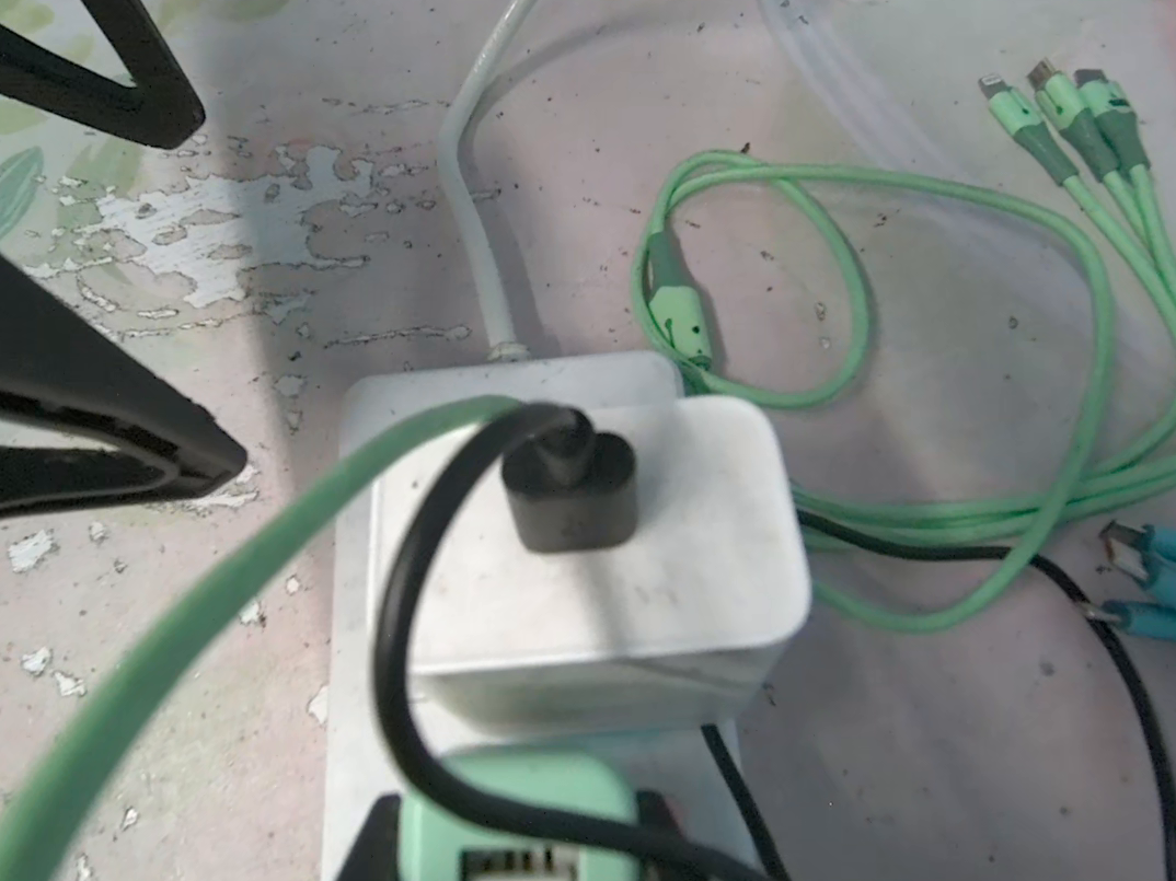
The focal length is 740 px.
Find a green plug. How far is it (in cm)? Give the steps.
Pixel: (1019, 122)
Edge pixels: (983, 78), (1071, 177)
Size in pixels = √((1071 − 983)² + (177 − 78)²) = 132 px
True size ≈ 3.9 cm
Distance = focal length × true size ÷ size in pixels = 740 × 3.9 ÷ 132 = 21.9 cm
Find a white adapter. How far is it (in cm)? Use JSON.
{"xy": [633, 637], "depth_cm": 8.9}
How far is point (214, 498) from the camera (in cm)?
19.7
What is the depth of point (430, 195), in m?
0.230
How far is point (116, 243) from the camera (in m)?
0.234
